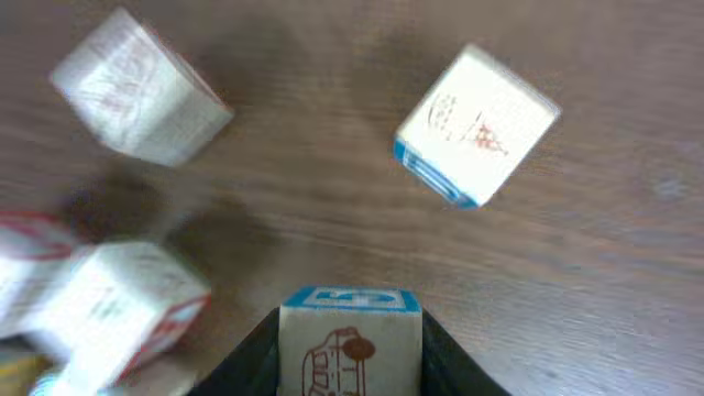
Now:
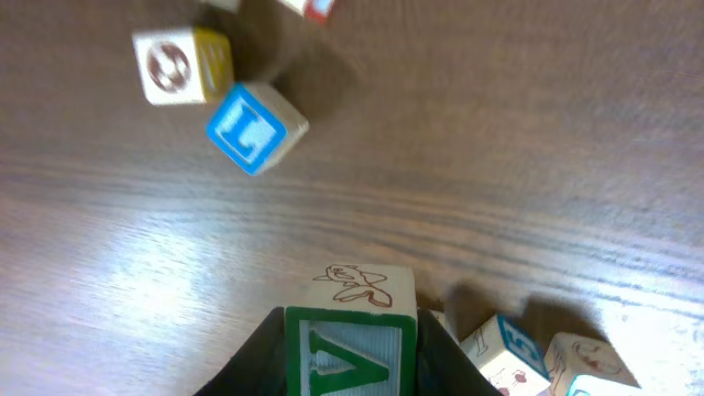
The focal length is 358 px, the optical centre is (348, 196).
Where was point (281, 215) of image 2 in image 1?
out of view
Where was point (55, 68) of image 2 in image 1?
out of view
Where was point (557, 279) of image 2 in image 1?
out of view
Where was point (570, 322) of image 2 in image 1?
out of view
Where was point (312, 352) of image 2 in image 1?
moved
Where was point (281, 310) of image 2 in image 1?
on the gripper
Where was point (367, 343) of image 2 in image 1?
moved
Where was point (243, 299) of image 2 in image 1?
out of view
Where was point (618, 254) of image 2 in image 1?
out of view
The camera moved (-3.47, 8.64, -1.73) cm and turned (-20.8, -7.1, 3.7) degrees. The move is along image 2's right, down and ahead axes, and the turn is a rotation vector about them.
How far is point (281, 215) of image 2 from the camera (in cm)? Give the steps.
In image 1: out of view, so can't triangulate
Estimated depth ~ 20.6 cm
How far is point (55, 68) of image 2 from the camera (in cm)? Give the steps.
In image 1: out of view, so can't triangulate
Estimated depth ~ 21.0 cm
